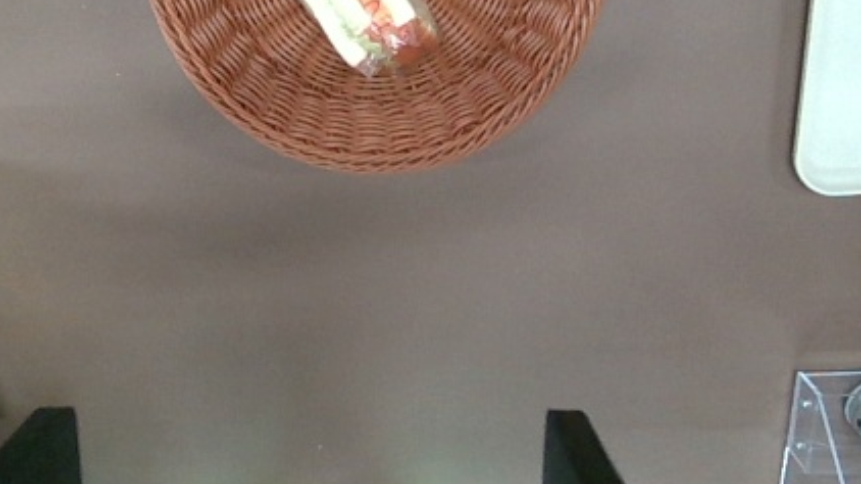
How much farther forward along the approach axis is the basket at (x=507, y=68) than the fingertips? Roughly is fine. 39 centimetres.
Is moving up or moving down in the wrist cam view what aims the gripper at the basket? Up.
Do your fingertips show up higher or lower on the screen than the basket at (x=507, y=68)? Lower.
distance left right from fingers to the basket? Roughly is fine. Right by 10 centimetres.
